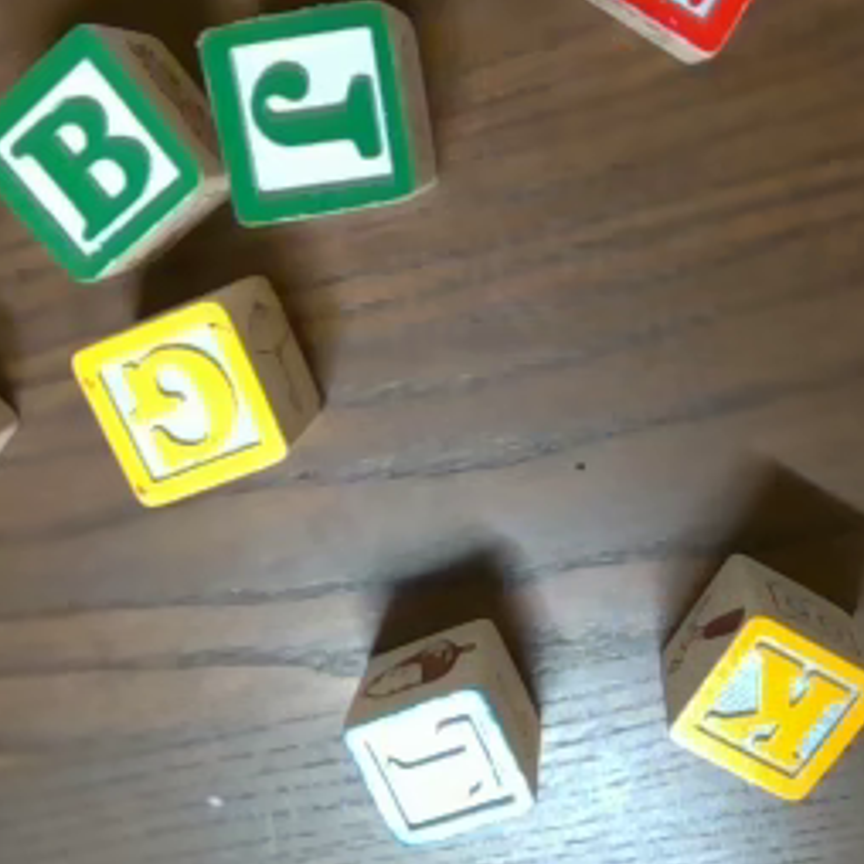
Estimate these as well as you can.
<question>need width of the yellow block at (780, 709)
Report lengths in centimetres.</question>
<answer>3 centimetres</answer>
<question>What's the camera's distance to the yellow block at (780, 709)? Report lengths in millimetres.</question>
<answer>205 millimetres</answer>
